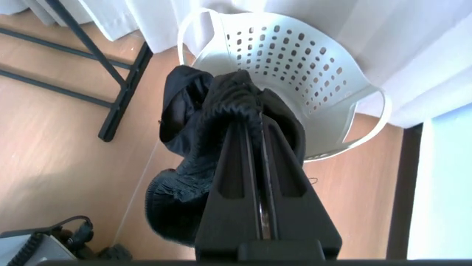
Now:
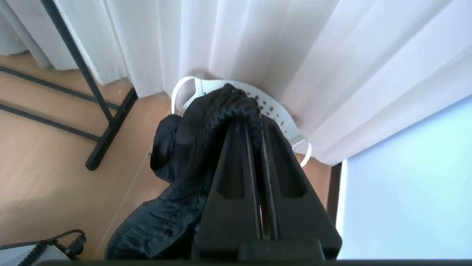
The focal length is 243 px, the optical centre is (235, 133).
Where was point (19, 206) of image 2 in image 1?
[37, 182]
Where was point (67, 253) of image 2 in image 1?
[70, 244]
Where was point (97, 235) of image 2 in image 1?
[116, 216]
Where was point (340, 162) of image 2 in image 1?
[419, 124]
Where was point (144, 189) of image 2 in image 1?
[165, 162]
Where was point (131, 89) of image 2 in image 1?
[144, 43]
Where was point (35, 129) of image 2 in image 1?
[46, 98]
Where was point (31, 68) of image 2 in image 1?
[36, 28]
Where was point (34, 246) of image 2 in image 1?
[28, 237]
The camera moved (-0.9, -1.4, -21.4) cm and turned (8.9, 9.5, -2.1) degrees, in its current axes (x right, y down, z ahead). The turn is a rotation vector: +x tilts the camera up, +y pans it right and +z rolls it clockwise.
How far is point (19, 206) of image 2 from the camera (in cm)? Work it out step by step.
Same point in image 1: (37, 182)
Lens distortion: small
Without the rotation = (37, 182) rotated by (-8.9, -9.5, 2.1) degrees = (-57, 226)
Disparity in x = -57 - 19 = -76 px
Pixels from centre = -57 - 235 = -292 px
Depth = (focal length · move right - pixels from centre · move ahead) / disparity = (243 · (-0.9) - (-292) · (-21.4)) / (-76) = (-218.7 - 6248.8) / (-76) = -6467.5 / (-76) = 85.1 cm
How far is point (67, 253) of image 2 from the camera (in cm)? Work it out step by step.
Same point in image 1: (70, 244)
Lens distortion: small
Without the rotation = (70, 244) rotated by (-8.9, -9.5, 2.1) degrees = (-25, 307)
Disparity in x = -25 - 67 = -92 px
Pixels from centre = -25 - 235 = -260 px
Depth = (focal length · move right - pixels from centre · move ahead) / disparity = (243 · (-0.9) - (-260) · (-21.4)) / (-92) = (-218.7 - 5564) / (-92) = -5782.7 / (-92) = 62.9 cm
